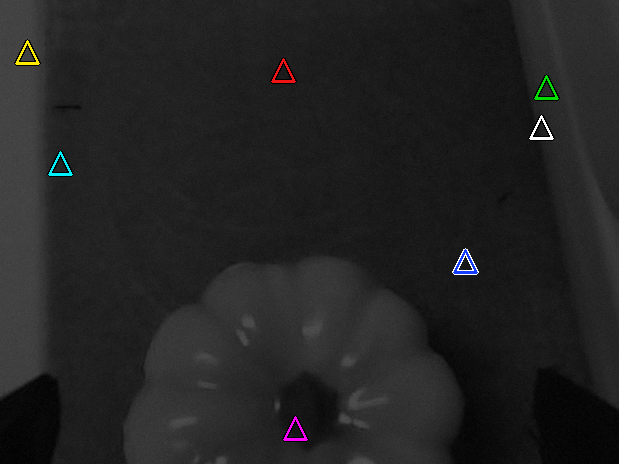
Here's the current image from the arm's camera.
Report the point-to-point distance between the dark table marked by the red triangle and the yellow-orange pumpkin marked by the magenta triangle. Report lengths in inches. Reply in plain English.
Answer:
roughly 5.0 inches
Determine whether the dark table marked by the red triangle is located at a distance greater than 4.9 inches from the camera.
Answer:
Yes
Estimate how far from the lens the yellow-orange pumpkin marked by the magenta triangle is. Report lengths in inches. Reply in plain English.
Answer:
It's 6.4 inches away.
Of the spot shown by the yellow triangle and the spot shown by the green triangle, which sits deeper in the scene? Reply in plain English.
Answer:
The spot shown by the yellow triangle is further.
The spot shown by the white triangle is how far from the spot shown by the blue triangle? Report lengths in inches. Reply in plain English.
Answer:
About 1.9 inches, straight-line.
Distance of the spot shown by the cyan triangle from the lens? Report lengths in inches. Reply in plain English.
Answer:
It's about 9.3 inches away.
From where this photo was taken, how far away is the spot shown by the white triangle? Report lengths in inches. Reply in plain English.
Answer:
I'd estimate 7.8 inches.
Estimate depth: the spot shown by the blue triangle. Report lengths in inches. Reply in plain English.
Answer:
I'd estimate 9.0 inches.
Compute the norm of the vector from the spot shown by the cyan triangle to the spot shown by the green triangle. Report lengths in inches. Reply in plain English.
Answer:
approx 5.8 inches
